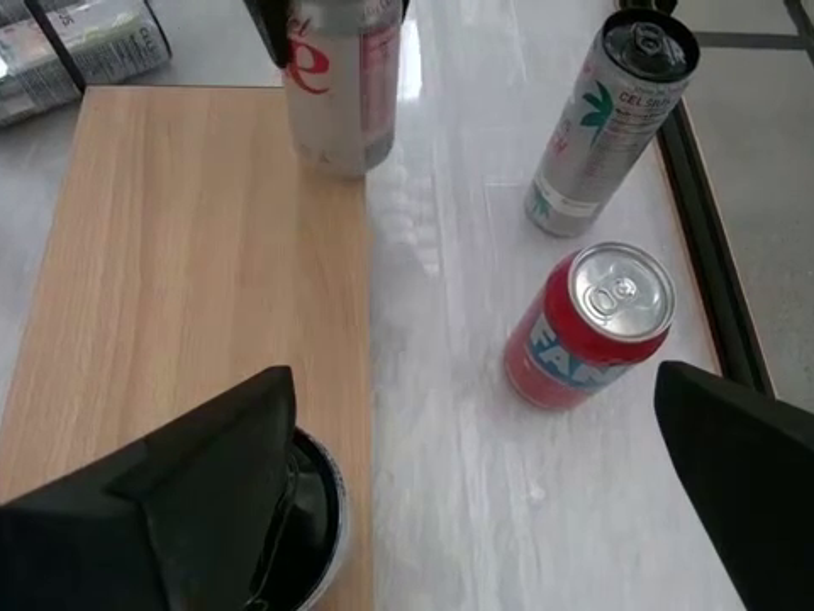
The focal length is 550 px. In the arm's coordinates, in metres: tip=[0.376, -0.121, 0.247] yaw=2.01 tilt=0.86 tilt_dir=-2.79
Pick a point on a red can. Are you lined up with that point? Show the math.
Red can: pixel (590, 330)
Going straight down, the gripper lands at: (404, 535)
Offset right in the picture ≈ 0.080 m
Offset up in the picture ≈ 0.078 m
Picture right, in the arm's axes = (cos(yaw), sin(yaw)) = (cos(2.01), sin(2.01)) = (-0.425, 0.905)
Picture up, in the arm's axes = (-sin(yaw), cos(yaw)) = (-0.905, -0.425)
Move = offset right × picture right + offset up × picture up = 0.080 × (-0.425, 0.905) + 0.078 × (-0.905, -0.425) = (-0.105, 0.039) m
New position = tip + move = (0.376, -0.121) + (-0.105, 0.039) = (0.271, -0.082) m
Length of the move = √((-0.105)² + 0.039²) = 0.112 m
Lined up (within 0.02 m)? 0.112 ≥ 0.02, so no
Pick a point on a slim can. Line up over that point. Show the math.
Slim can: pixel (640, 61)
Going straight down, the gripper lands at: (404, 535)
Offset right in the picture ≈ 0.111 m
Offset up in the picture ≈ 0.215 m
Picture right, in the arm's axes = (cos(yaw), sin(yaw)) = (cos(2.01), sin(2.01)) = (-0.425, 0.905)
Picture up, in the arm's axes = (-sin(yaw), cos(yaw)) = (-0.905, -0.425)
Move = offset right × picture right + offset up × picture up = 0.111 × (-0.425, 0.905) + 0.215 × (-0.905, -0.425) = (-0.242, 0.009) m
New position = tip + move = (0.376, -0.121) + (-0.242, 0.009) = (0.134, -0.112) m
Length of the move = √((-0.242)² + 0.009²) = 0.242 m
Lined up before the move (within 0.02 m)? 0.242 ≥ 0.02, so no
